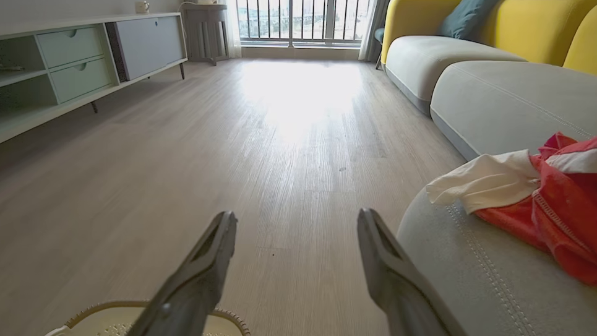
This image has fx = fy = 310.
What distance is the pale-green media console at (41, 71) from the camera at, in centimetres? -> around 121.9 centimetres
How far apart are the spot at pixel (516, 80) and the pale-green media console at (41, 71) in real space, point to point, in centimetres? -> around 183.4 centimetres
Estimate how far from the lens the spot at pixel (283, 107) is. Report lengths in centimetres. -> around 191.6 centimetres
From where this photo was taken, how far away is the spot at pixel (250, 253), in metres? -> around 0.812 metres
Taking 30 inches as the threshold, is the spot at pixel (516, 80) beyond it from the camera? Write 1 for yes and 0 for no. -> 1
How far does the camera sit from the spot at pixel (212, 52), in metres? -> around 3.145 metres
